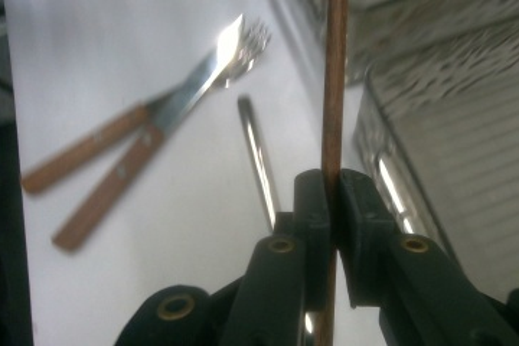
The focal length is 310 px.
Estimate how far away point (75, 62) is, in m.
0.248
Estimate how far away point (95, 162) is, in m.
0.225
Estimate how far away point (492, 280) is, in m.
0.191
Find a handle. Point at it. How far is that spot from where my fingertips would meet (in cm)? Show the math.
Where the fingertips would meet: pixel (327, 191), depth: about 11.2 cm
Handle: pixel (78, 227), depth: about 20.3 cm
Forward = object depth - fingertip depth = 20.3 - 11.2 = 9.1 cm
Right of the fingertips: about -15.4 cm
Down from the fingertips: about 2.9 cm
Total distance = sqrt(forward^2 + right^2 + down^2) = sqrt(9.1^2 + (-15.4)^2 + 2.9^2) = 18.1 cm
